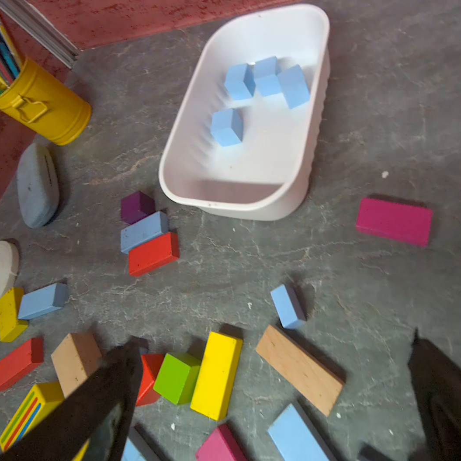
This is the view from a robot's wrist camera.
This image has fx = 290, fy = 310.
Which way should the camera pan to push the long blue block at column 46, row 300 out of the frame as quickly as possible: right or left? Answer: right
If the blue cube at column 226, row 123 tows the red block at column 25, row 358 behind it, which way is the pair heading in the image, right or left? Answer: right
If this photo were mirrored side-to-side, on which side of centre would the red block at column 25, row 358 be: left or right? Answer: right
To place a caption next to the blue cube at column 226, row 123 outside the gap between the blue cube at column 226, row 123 and the gripper, should it sit to the left or right of the blue cube at column 226, row 123? Answer: left
If a loop walks image rows from top to bottom, which of the blue cube at column 226, row 123 or the red block at column 25, row 358 does it hit last? Answer: the red block
If paint floods the photo upward from the bottom, does the red block at column 25, row 358 stay clear of it longer than the blue cube at column 226, row 123? Answer: no
